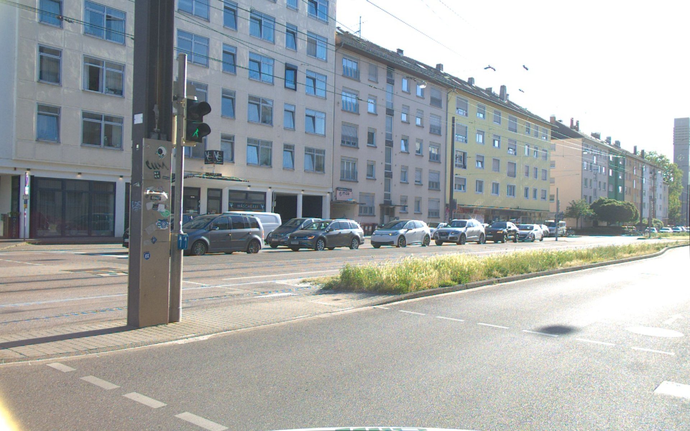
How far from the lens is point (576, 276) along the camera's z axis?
51.4 ft

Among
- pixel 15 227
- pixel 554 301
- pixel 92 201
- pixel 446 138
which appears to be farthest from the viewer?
pixel 446 138

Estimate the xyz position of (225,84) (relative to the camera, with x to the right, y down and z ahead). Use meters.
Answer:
(-8.15, -7.92, 37.90)

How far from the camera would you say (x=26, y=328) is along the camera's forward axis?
23.2 ft

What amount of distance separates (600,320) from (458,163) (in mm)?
56123

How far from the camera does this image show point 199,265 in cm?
1623

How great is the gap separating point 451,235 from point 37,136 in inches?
942

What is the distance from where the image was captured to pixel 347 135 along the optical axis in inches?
1930

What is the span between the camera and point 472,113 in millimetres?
66487

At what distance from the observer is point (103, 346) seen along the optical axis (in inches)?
244

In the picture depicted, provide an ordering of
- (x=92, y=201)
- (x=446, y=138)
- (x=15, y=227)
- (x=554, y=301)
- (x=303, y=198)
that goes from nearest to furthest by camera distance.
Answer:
(x=554, y=301), (x=15, y=227), (x=92, y=201), (x=303, y=198), (x=446, y=138)

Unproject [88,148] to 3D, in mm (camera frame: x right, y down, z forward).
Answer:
(-13916, -3216, 30848)

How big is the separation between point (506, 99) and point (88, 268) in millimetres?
72655

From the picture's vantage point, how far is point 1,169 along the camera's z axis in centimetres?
2807

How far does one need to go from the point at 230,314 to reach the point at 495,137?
2635 inches

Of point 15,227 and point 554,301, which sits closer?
point 554,301

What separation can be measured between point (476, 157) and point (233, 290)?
195 feet

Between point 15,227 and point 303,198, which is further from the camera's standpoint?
point 303,198

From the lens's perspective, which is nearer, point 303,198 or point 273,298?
point 273,298

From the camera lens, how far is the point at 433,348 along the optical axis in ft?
21.8

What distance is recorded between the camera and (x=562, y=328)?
818cm

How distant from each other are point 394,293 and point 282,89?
33279 mm

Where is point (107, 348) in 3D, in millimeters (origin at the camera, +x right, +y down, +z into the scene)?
(-2544, 1362, 6071)
